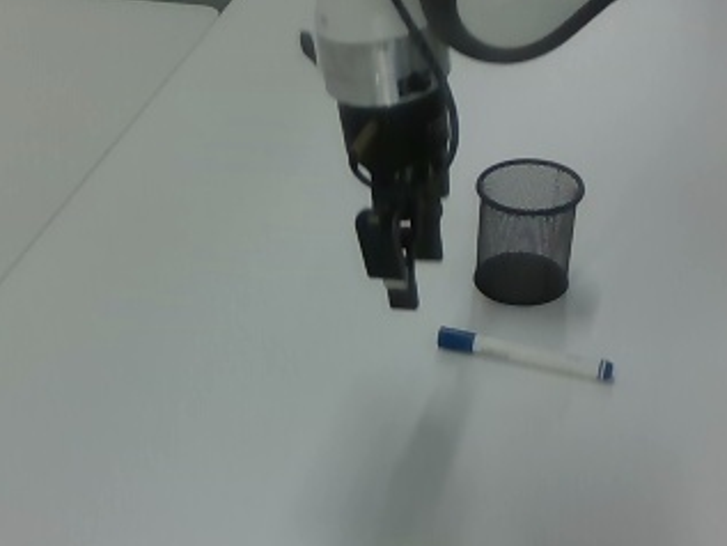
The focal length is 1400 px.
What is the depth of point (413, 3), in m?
0.898
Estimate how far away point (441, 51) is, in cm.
92.8
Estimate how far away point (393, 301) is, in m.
1.032
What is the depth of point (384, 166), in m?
0.968
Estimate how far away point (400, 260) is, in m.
0.985
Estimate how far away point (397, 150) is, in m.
0.958
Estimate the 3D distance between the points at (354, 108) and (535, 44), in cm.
17.7
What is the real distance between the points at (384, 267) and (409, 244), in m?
0.025
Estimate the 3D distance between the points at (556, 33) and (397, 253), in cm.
22.2
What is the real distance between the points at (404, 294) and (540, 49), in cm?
25.5
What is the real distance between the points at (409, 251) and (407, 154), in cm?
7.8
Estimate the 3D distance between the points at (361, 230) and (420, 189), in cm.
5.7
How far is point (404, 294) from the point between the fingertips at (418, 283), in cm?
4.9
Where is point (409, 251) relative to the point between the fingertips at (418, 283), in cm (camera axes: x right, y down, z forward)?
-1.7, -2.1, -6.4
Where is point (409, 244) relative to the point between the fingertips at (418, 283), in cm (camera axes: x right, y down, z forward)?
-1.7, -2.6, -6.5
